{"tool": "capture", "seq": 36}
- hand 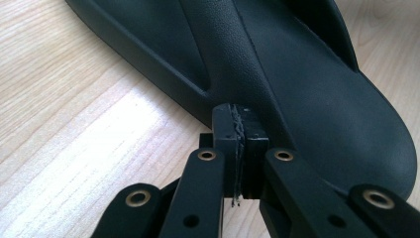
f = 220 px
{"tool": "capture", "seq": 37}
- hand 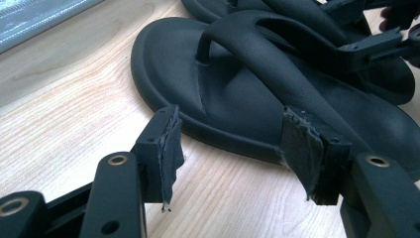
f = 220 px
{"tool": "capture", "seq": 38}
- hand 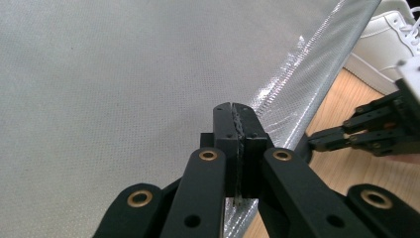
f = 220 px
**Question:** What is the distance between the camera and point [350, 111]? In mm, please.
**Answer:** Roughly 366 mm

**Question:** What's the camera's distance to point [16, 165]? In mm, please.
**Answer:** Roughly 130 mm

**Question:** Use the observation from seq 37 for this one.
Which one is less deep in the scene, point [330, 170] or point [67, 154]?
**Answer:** Point [330, 170]

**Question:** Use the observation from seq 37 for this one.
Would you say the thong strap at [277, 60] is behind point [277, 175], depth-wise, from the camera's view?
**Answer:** Nope

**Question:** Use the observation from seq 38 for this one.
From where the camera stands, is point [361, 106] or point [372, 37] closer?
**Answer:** Point [361, 106]

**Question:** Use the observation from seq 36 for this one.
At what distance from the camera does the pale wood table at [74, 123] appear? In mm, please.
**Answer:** Roughly 116 mm

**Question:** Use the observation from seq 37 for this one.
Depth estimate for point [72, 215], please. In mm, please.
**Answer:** Roughly 62 mm

